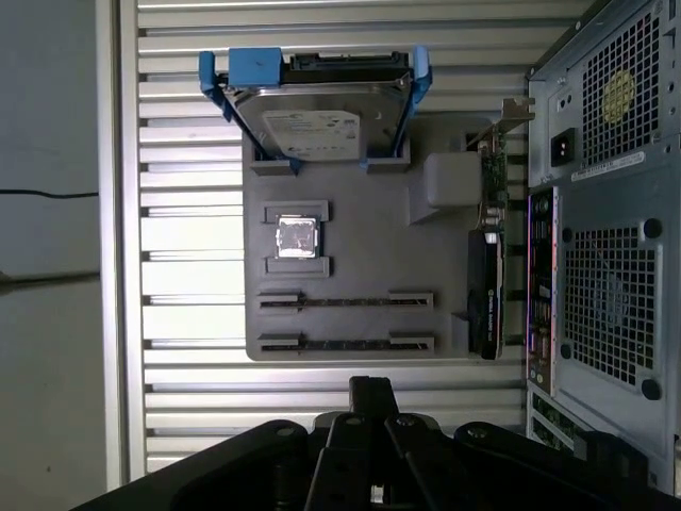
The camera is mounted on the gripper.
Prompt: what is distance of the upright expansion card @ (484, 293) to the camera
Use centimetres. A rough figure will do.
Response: 29 cm

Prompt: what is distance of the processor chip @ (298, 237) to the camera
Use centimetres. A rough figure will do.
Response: 35 cm

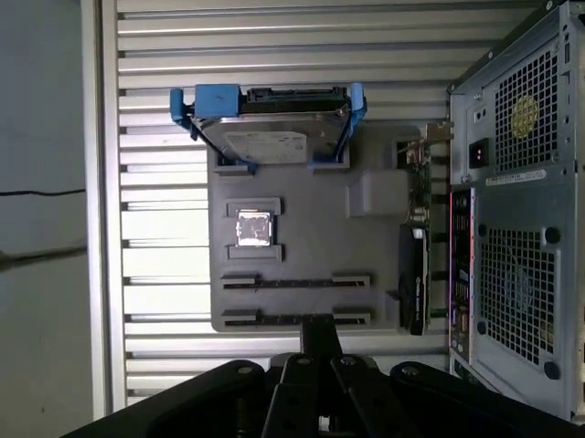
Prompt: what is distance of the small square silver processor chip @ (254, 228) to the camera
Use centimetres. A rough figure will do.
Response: 35 cm

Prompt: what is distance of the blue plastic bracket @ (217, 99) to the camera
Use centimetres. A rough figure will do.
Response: 21 cm

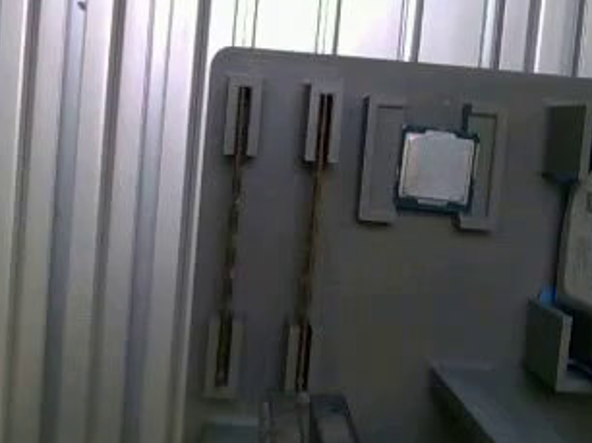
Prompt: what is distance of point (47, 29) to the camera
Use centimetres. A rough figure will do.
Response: 35 cm

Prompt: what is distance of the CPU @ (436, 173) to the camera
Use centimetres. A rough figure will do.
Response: 35 cm

